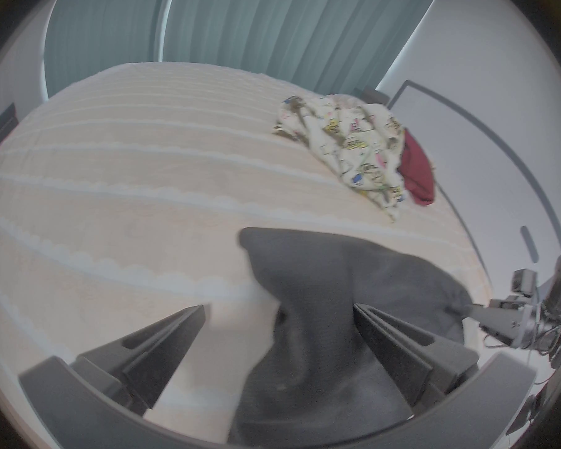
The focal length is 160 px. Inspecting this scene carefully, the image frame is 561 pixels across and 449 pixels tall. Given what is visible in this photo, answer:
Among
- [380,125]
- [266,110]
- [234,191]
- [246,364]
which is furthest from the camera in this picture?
[266,110]

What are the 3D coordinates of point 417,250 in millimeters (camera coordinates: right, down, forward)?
(240, 44, 228)

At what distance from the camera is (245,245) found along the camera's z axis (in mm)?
129

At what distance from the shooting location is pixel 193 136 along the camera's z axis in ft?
0.63

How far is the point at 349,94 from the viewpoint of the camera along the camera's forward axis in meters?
1.20

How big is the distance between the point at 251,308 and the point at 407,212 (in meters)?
0.36

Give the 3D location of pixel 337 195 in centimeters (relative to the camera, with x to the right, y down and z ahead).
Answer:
(8.0, -4.0, 21.9)

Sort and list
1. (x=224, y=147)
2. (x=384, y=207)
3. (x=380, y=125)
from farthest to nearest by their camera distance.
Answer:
(x=380, y=125) > (x=384, y=207) > (x=224, y=147)

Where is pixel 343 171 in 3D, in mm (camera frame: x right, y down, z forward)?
(99, -83, 239)

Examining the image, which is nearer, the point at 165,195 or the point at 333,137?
the point at 165,195

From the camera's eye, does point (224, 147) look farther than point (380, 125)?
No

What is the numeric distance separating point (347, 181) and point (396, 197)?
8.6cm

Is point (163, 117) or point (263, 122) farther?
point (263, 122)

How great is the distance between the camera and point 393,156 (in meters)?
0.23

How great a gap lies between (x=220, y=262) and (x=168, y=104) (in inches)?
13.54

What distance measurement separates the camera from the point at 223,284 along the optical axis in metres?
0.11

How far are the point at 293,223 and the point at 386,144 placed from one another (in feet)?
0.97

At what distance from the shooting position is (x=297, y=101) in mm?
258

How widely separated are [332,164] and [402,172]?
0.28m

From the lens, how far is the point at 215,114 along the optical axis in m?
0.25

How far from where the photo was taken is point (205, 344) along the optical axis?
0.08 m

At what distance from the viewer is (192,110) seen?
242 millimetres

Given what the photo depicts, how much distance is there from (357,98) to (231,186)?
115.9cm
